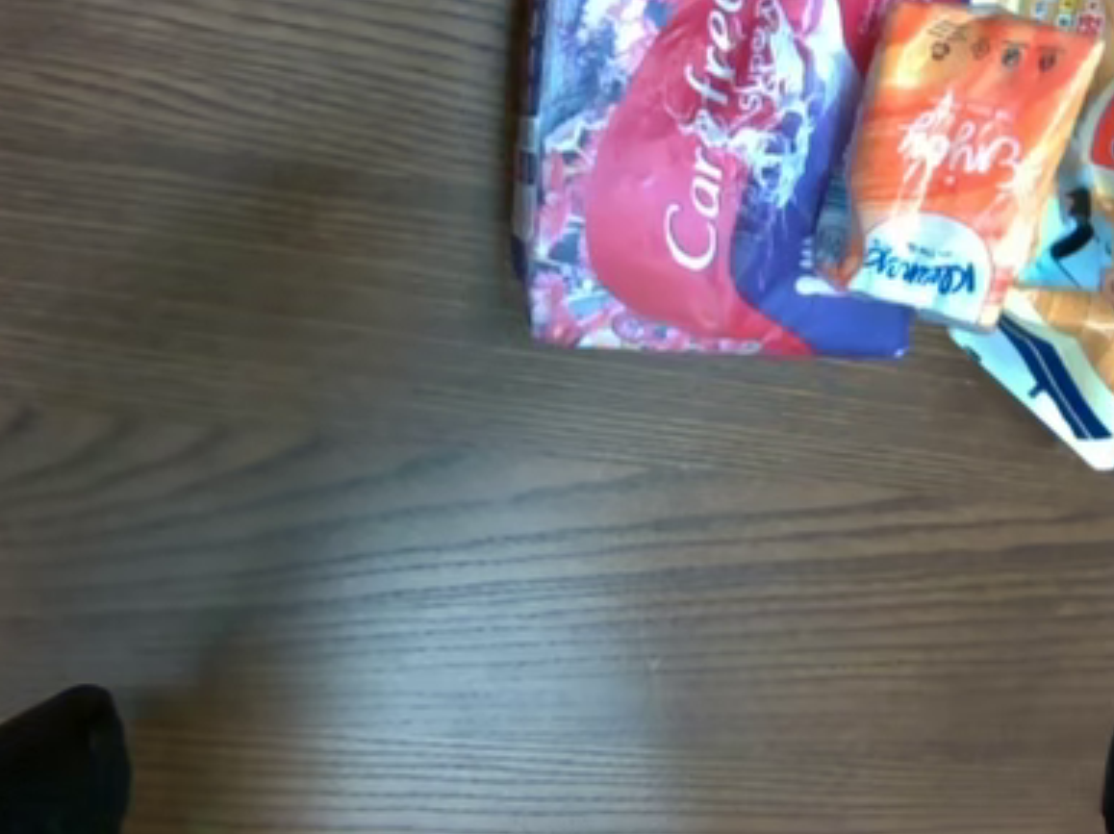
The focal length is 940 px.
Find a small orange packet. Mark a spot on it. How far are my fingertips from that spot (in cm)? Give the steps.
Where the fingertips would meet: pixel (592, 741), depth ≈ 9.5 cm
Small orange packet: pixel (979, 79), depth ≈ 22.9 cm
Forward = object depth - fingertip depth = 22.9 - 9.5 = 13.4 cm
Right of the fingertips ≈ 9.4 cm
Down from the fingertips ≈ -11.5 cm
Straight-line distance = sqrt(forward^2 + right^2 + down^2) = sqrt(13.4^2 + 9.4^2 + (-11.5)^2) = 20.0 cm
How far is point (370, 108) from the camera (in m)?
0.295
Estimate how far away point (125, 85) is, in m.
0.284
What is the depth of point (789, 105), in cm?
24.9
